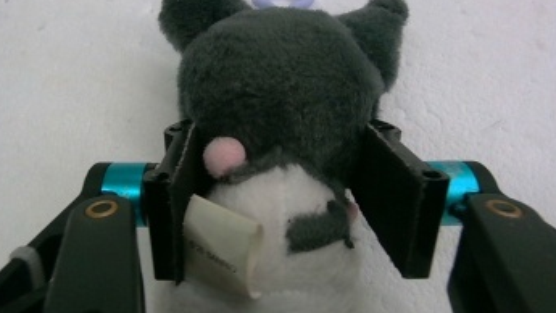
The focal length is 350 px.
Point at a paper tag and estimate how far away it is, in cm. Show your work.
Pixel: (223, 236)
Opposite edges: (184, 234), (257, 258)
Span in pixels = √((257 - 184)² + (258 - 234)²) = 77 px
True span ≈ 1.7 cm
Distance from the camera = focal length × true span / span in pixels = 350 × 1.7 / 77 = 7.7 cm
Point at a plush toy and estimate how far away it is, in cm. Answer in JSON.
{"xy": [287, 71], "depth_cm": 8.0}
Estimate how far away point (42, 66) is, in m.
0.16
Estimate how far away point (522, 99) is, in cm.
13.2
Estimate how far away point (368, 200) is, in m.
0.09
